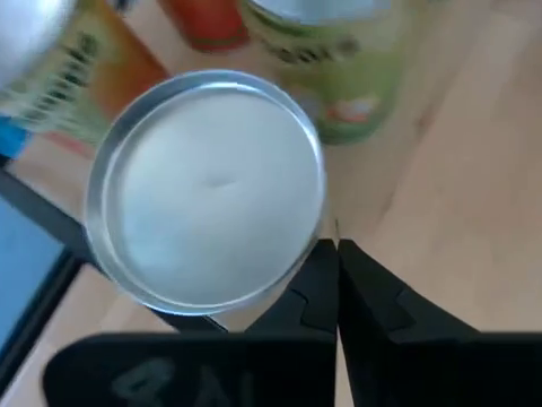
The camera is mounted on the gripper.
Question: Is the camera more than 200 mm away from pixel 58,337? (Y/N)
Answer: Y.

Question: Is the camera more than 200 mm away from pixel 180,117? (Y/N)
Answer: N.

Question: Is the camera more than 100 mm away from pixel 153,117? (Y/N)
Answer: Y.

Question: Is the camera more than 100 mm away from pixel 216,23? (Y/N)
Answer: Y.

